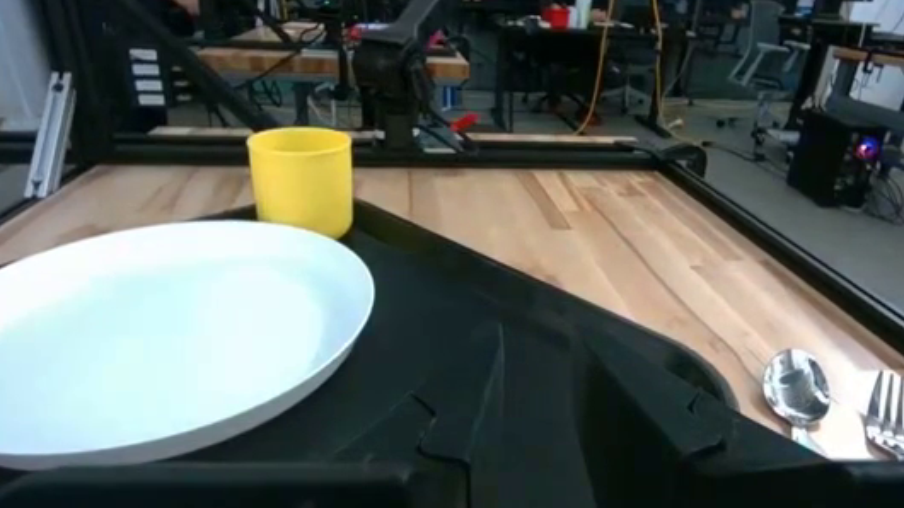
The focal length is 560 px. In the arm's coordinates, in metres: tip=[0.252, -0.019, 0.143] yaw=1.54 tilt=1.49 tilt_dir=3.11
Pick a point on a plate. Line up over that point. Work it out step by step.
Plate: pixel (140, 338)
Where the gripper would land: below the image
Gap right in the image ≈ -0.242 m
Gap up in the image ≈ 0.214 m
Image right, in the arm's axes = (cos(yaw), sin(yaw)) = (cos(1.54), sin(1.54)) = (0.031, 1.000)
Image up, in the arm's axes = (-sin(yaw), cos(yaw)) = (-1.000, 0.031)
Move = gap right × image right + gap up × image up = -0.242 × (0.031, 1.000) + 0.214 × (-1.000, 0.031) = (-0.222, -0.235) m
Target = tip + move = (0.252, -0.019) + (-0.222, -0.235) = (0.030, -0.254) m
Length of the move = √((-0.222)² + (-0.235)²) = 0.323 m
Already lined up (within 0.02 m)? 0.323 ≥ 0.02, so no
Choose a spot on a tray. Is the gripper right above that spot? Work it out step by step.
Tray: pixel (515, 323)
Where the gripper would land: below the image
Gap right in the image ≈ 0.007 m
Gap up in the image ≈ 0.264 m
Image right, in the arm's axes = (cos(yaw), sin(yaw)) = (cos(1.54), sin(1.54)) = (0.031, 1.000)
Image up, in the arm's axes = (-sin(yaw), cos(yaw)) = (-1.000, 0.031)
Move = gap right × image right + gap up × image up = 0.007 × (0.031, 1.000) + 0.264 × (-1.000, 0.031) = (-0.264, 0.015) m
Target = tip + move = (0.252, -0.019) + (-0.264, 0.015) = (-0.012, -0.004) m
Length of the move = √((-0.264)² + 0.015²) = 0.264 m
Lined up (within 0.02 m)? 0.264 ≥ 0.02, so no
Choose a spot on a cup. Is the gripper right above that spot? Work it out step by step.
Cup: pixel (301, 176)
Where the gripper would land: below the image
Gap right in the image ≈ -0.174 m
Gap up in the image ≈ 0.359 m
Image right, in the arm's axes = (cos(yaw), sin(yaw)) = (cos(1.54), sin(1.54)) = (0.031, 1.000)
Image up, in the arm's axes = (-sin(yaw), cos(yaw)) = (-1.000, 0.031)
Move = gap right × image right + gap up × image up = -0.174 × (0.031, 1.000) + 0.359 × (-1.000, 0.031) = (-0.364, -0.163) m
Target = tip + move = (0.252, -0.019) + (-0.364, -0.163) = (-0.112, -0.182) m
Length of the move = √((-0.364)² + (-0.163)²) = 0.399 m
Lined up (within 0.02 m)? 0.399 ≥ 0.02, so no
